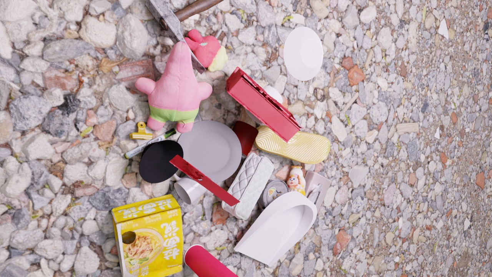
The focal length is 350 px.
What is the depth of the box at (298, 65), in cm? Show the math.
Endpoints: (317, 34), (250, 112)
Real size ≈ 28.3 cm
Apparent size = √((317 − 250)² + (112 − 34)²) = 103 px
Depth = focal length × real size / apparent size = 350 × 28.3 / 103 = 96.2 cm
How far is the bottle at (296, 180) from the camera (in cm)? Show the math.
Endpoints: (292, 166), (304, 195)
Real size ≈ 10.7 cm
Apparent size = √((304 − 292)² + (195 − 166)²) = 31 px
Depth = focal length × real size / apparent size = 350 × 10.7 / 31 = 120.8 cm
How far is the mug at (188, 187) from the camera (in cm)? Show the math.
Endpoints: (173, 174), (202, 195)
Real size ≈ 9.7 cm
Apparent size = √((202 − 173)² + (195 − 174)²) = 36 px
Depth = focal length × real size / apparent size = 350 × 9.7 / 36 = 94.3 cm
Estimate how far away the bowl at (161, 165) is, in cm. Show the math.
Endpoints: (141, 156), (183, 156)
Real size ≈ 10.6 cm
Apparent size = 183 − 141 = 42 px
Depth = focal length × real size / apparent size = 350 × 10.6 / 42 = 88.3 cm
